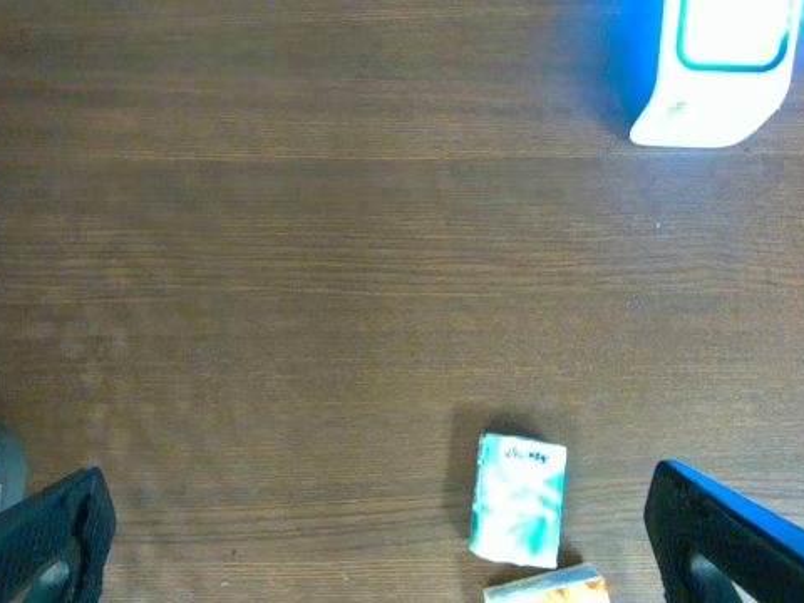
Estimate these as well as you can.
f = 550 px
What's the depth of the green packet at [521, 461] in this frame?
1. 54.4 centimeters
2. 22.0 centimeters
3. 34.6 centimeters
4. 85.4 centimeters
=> 3
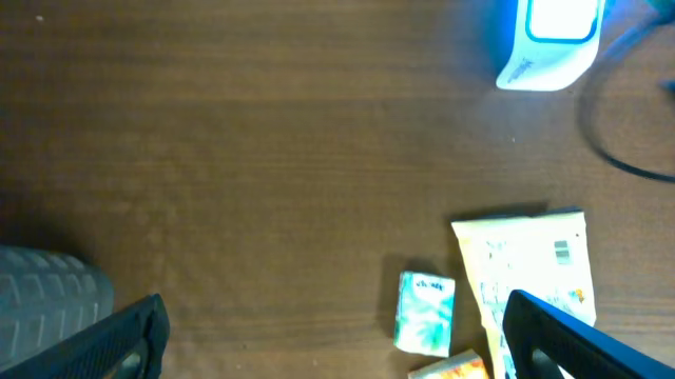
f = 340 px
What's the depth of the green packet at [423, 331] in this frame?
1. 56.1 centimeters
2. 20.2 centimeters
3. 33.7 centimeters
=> 3
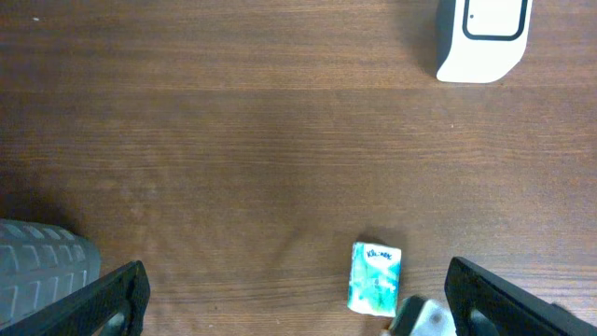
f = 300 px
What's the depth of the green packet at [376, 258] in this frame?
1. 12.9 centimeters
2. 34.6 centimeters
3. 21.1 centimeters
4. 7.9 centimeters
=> 2
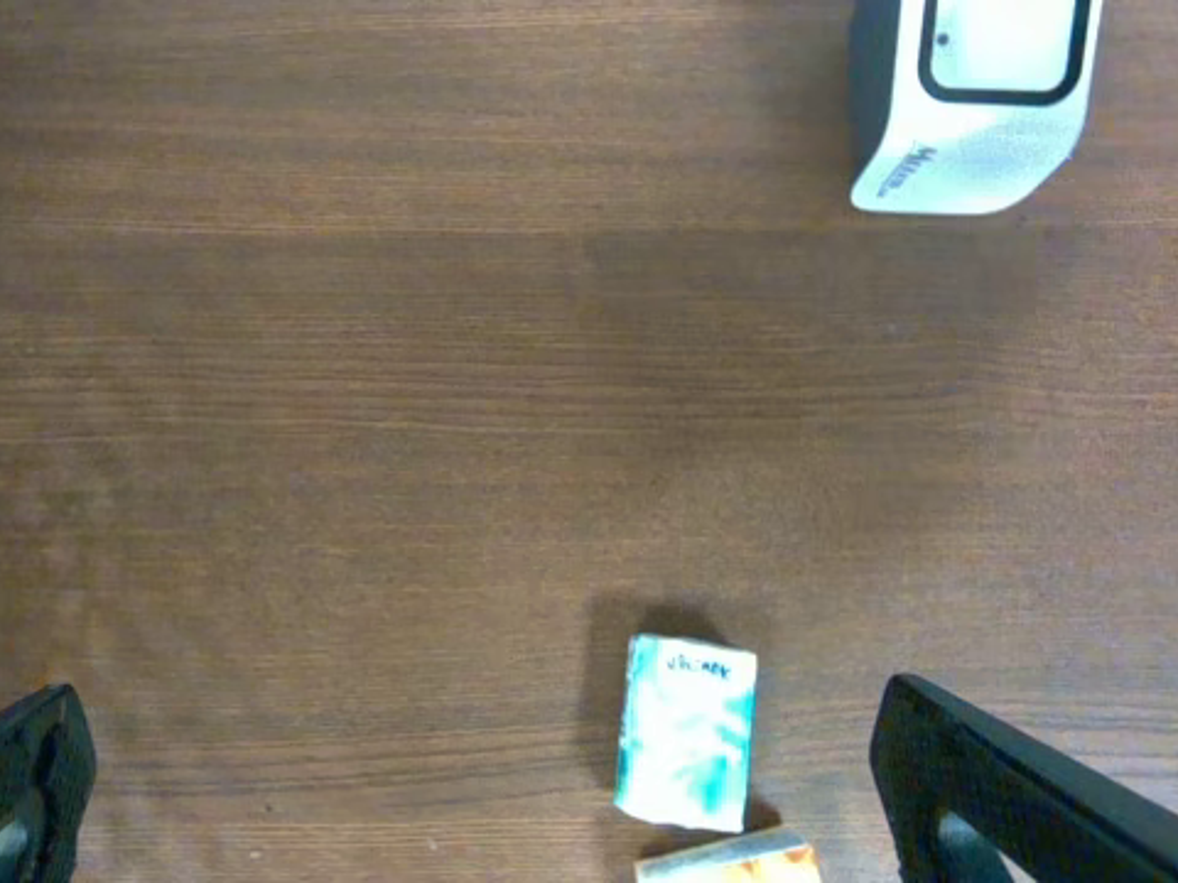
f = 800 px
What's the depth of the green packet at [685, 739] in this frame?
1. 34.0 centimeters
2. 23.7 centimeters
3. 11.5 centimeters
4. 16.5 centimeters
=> 1
